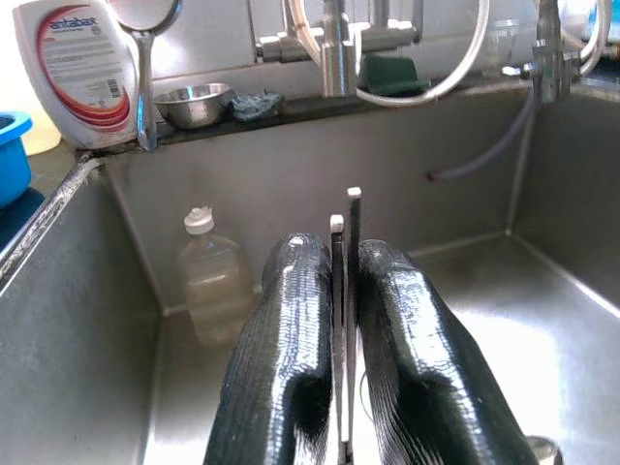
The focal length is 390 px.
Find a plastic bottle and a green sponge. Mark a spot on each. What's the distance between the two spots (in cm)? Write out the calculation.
Plastic bottle: at (76, 55), depth: about 35.4 cm
Green sponge: at (386, 77), depth: about 47.3 cm
Gap in the image plane: about 30.8 cm
Depth gap = 47.3 - 35.4 = 11.9 cm
Distance = sqrt(gap in the image plane^2 + depth gap^2) = sqrt(30.8^2 + 11.9^2) = 33.0 cm
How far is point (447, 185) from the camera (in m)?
0.530
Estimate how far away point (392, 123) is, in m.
0.465
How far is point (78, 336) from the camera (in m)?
0.276
